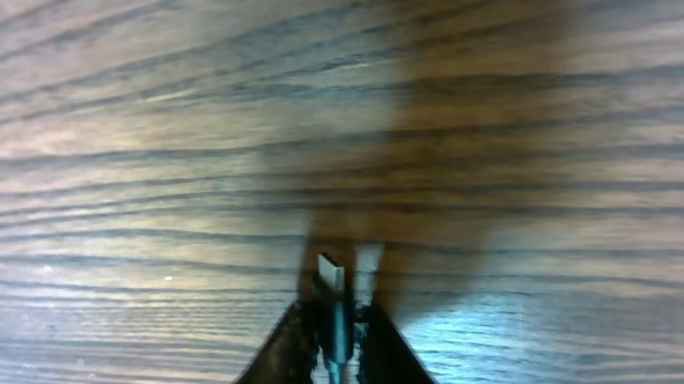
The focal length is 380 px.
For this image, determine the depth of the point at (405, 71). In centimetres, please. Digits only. 6.8
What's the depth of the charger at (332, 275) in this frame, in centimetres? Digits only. 8.9
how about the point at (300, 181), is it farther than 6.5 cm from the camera yes
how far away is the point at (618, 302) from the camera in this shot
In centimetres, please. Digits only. 8.0
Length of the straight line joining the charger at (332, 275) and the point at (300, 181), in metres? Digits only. 0.024
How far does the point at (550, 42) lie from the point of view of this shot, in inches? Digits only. 2.4
